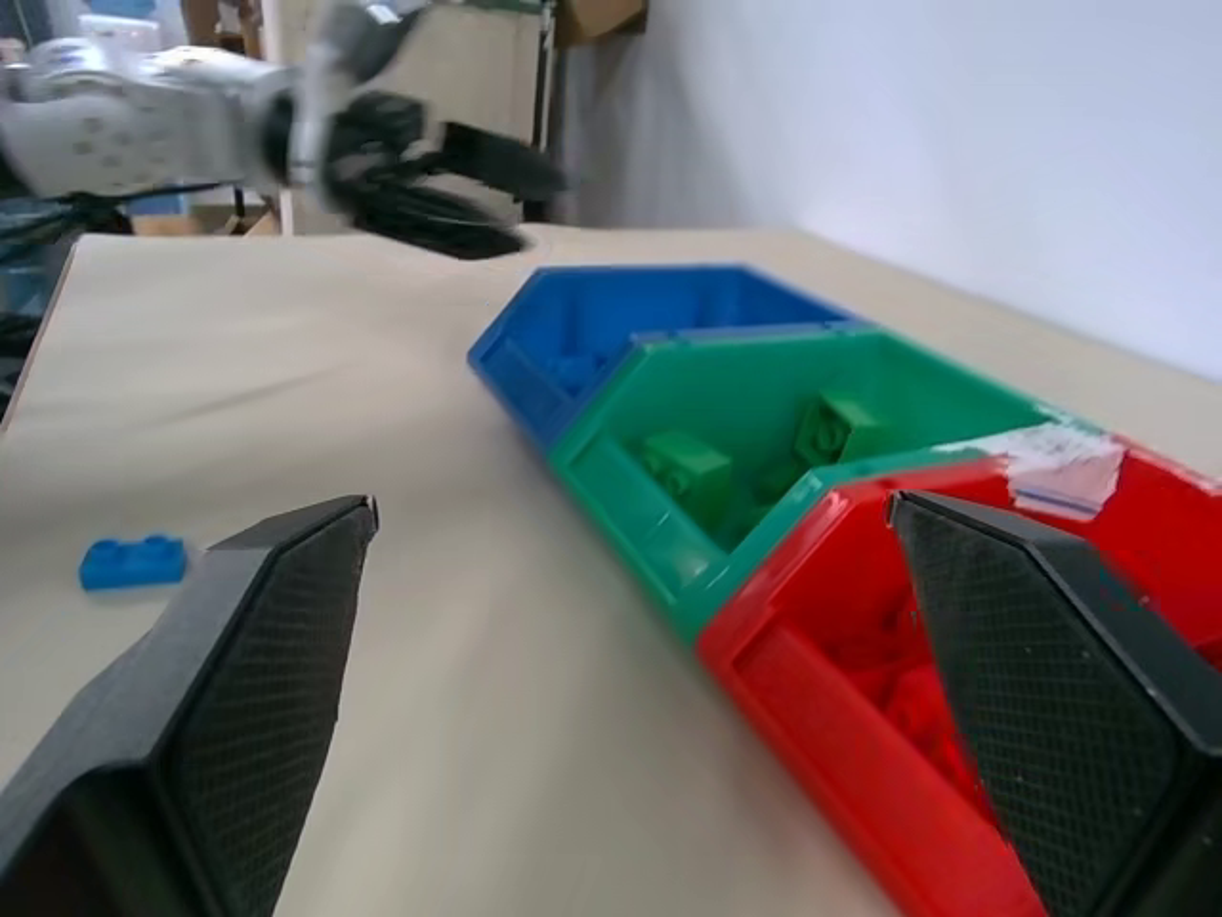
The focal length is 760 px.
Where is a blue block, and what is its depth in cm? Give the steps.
Location: (132, 558)
Edges: (132, 541), (136, 586)
Size in pixels = sqrt((136 - 132)**2 + (586 - 541)**2) = 45 px
Actual size ~ 1.7 cm
Distance from the camera = focal length * actual size / size in pixels = 760 * 1.7 / 45 = 28.7 cm
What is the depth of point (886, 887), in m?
0.183
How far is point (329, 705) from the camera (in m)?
0.085
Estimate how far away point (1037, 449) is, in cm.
26.3
